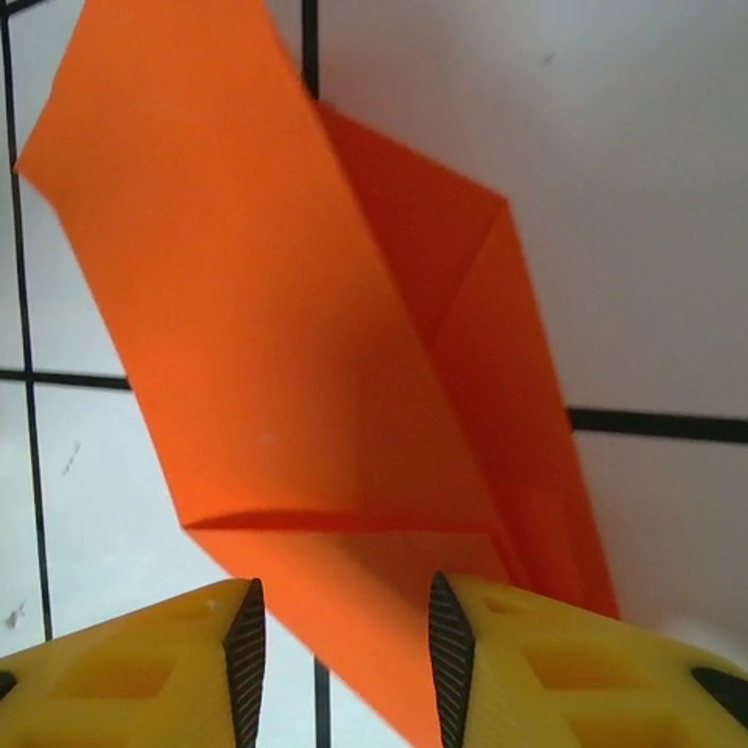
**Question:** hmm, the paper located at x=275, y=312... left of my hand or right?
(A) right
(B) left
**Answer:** B

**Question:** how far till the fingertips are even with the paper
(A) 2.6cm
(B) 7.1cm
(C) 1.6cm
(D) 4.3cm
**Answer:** D

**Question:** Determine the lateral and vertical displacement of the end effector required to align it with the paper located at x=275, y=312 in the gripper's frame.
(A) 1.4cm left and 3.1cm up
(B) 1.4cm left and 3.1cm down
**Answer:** A

